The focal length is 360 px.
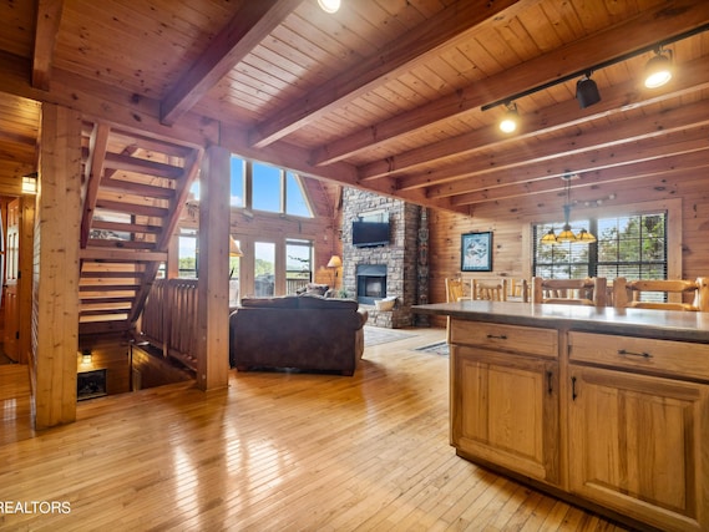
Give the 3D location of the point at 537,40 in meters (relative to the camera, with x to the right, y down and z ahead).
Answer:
(1.12, -1.38, 2.18)

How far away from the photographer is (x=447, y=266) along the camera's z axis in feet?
25.3

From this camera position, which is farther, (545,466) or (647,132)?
(647,132)

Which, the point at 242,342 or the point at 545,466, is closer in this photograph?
the point at 545,466

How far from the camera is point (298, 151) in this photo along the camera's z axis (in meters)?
4.01

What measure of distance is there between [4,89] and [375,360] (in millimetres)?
4141

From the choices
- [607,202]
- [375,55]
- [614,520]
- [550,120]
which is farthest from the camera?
[607,202]

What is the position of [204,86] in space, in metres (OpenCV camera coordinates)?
(-0.99, -1.19, 2.38)

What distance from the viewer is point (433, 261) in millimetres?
7949

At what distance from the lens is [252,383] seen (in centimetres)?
361

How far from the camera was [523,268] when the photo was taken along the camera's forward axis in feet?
21.7

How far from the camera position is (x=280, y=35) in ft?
7.00

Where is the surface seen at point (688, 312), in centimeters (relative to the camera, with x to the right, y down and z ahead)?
(192, 26, 204)

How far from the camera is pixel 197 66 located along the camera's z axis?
2398 millimetres

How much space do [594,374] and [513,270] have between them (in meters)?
5.47

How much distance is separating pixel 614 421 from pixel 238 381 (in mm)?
3159

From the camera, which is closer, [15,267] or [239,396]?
[239,396]

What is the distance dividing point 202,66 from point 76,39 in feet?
2.45

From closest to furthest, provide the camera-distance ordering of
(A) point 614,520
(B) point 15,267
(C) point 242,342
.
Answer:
(A) point 614,520, (C) point 242,342, (B) point 15,267

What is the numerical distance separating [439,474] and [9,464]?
2.45 meters

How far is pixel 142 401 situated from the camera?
3060 mm

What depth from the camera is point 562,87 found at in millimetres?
2778

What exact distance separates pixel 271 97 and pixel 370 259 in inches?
214
